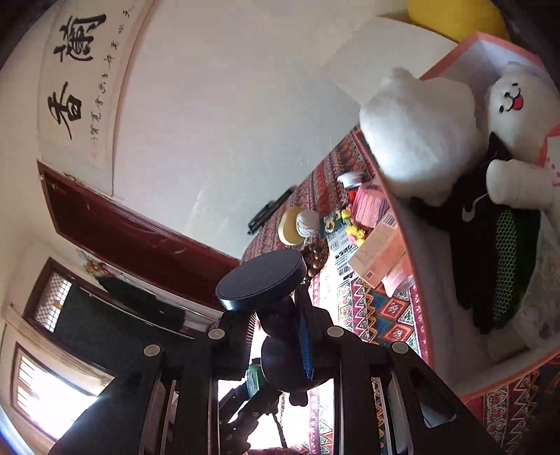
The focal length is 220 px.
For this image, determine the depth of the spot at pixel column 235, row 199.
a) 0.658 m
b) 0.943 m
b)
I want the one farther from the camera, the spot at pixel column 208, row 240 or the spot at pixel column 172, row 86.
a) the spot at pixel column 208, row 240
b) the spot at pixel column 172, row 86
a)
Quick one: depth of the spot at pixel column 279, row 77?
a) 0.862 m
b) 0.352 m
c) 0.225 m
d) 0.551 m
d)
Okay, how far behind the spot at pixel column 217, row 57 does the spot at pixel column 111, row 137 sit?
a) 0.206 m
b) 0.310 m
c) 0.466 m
a)
